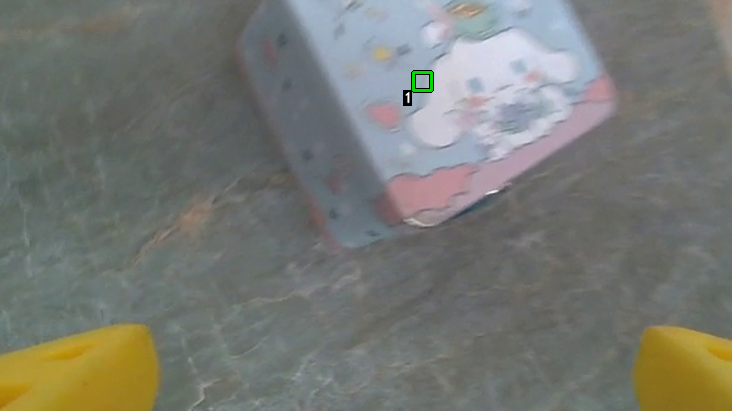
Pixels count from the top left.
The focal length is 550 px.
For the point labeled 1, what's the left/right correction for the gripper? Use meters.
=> 0.012 m right
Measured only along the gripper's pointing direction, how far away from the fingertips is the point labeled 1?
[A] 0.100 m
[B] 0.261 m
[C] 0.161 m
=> C
